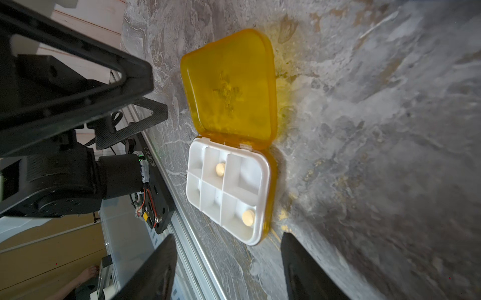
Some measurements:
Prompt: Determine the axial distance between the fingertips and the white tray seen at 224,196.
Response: 4.2 cm.

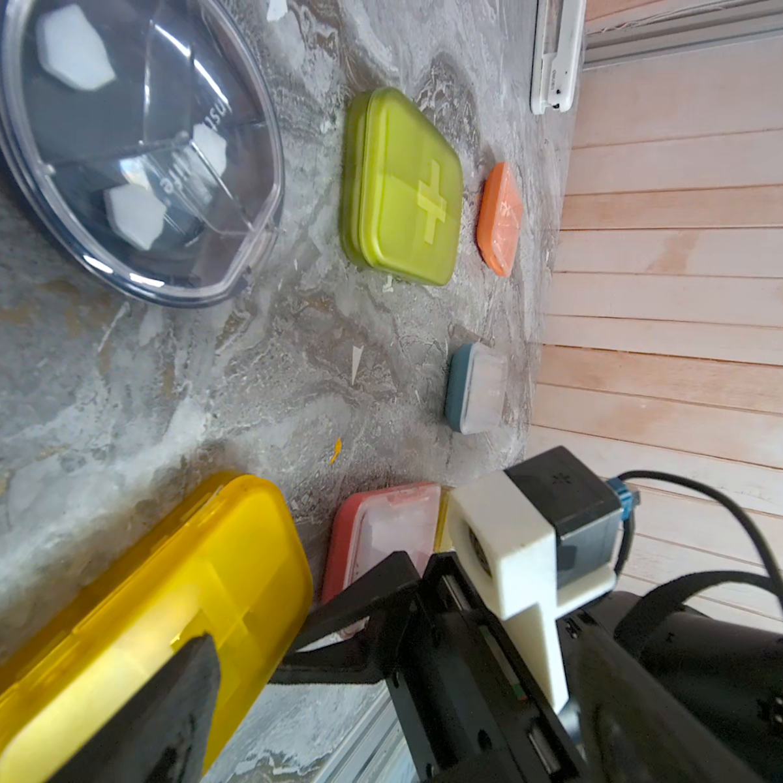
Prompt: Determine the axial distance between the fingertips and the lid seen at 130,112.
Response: 6.1 cm.

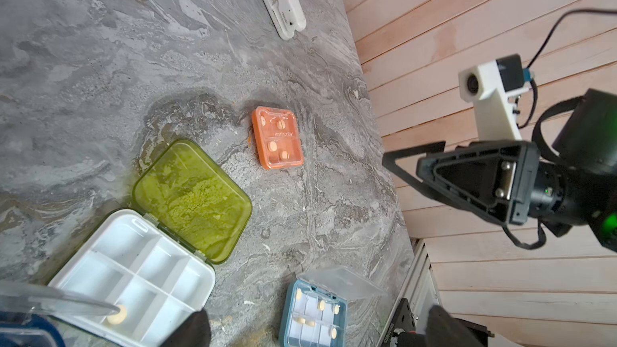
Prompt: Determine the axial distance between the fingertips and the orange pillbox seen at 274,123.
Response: 24.2 cm.

